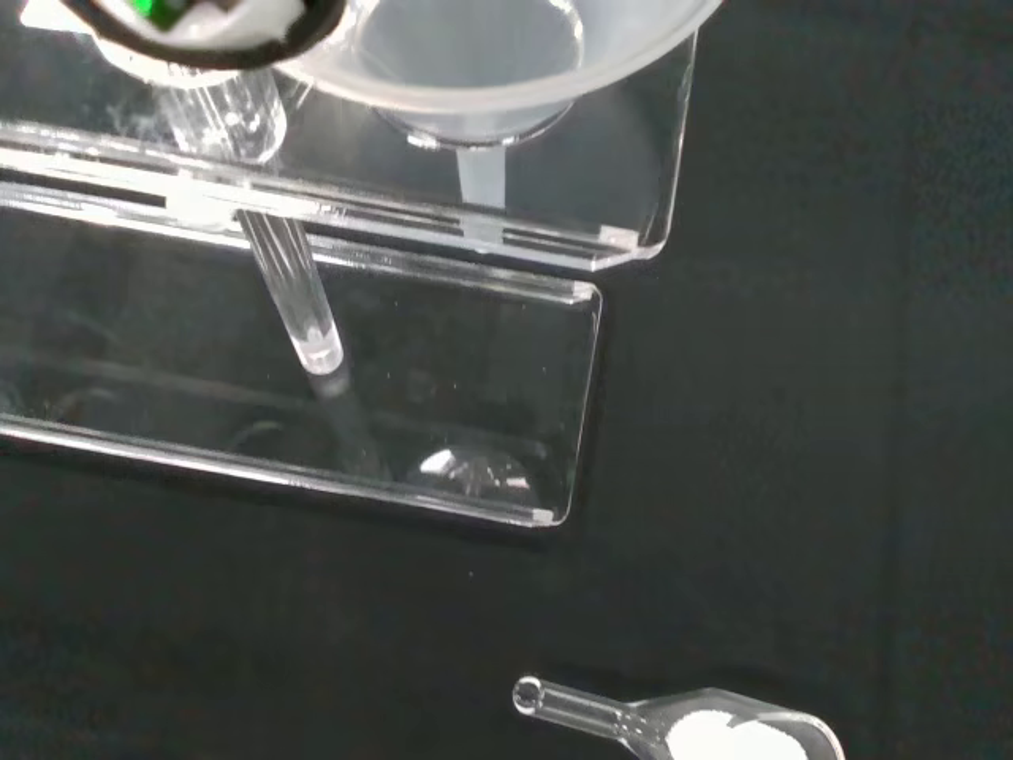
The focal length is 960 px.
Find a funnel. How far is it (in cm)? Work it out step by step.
Position in the image: (708, 724)
Opposite edges: (521, 713), (832, 735)
Size in the image = √((832 - 521)² + (735 - 713)²) = 312 px
Physical size ≈ 9.8 cm
Depth = focal length · physical size / size in the image = 960 · 9.8 / 312 = 30.2 cm
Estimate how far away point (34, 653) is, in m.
0.319
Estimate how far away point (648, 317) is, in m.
0.373
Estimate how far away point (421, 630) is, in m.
0.327
